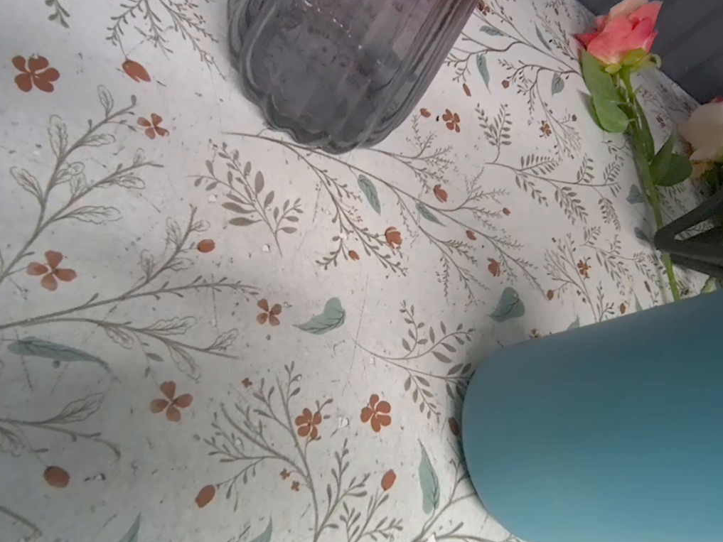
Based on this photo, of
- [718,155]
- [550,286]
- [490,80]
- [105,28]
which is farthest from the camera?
[718,155]

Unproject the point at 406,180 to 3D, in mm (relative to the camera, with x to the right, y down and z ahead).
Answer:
(27, -49, 290)

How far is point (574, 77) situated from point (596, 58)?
42 millimetres

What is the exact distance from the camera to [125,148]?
0.21 meters

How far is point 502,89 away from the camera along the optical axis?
378 mm

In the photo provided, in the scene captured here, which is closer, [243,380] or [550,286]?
[243,380]

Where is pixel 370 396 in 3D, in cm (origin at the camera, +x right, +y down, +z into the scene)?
(0.4, 5.7, 22.5)

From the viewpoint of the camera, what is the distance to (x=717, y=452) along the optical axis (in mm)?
146

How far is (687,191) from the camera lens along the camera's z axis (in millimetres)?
497

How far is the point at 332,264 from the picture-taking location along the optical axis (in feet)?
0.79

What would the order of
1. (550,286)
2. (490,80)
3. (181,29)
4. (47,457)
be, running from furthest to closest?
1. (490,80)
2. (550,286)
3. (181,29)
4. (47,457)

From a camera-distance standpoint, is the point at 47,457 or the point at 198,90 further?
the point at 198,90

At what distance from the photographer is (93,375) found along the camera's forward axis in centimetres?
17.1

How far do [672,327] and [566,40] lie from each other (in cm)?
37.8

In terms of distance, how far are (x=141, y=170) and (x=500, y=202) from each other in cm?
22.3

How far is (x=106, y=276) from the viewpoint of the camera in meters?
0.18

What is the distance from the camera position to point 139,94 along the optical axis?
220 millimetres

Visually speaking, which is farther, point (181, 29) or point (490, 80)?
point (490, 80)

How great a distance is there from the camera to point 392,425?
0.742 feet

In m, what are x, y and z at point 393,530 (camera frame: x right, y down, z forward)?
(0.014, 0.110, 0.207)

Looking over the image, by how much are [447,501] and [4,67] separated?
25.7 centimetres

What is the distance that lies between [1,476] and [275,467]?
9.1cm

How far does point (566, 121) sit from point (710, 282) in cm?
20.7
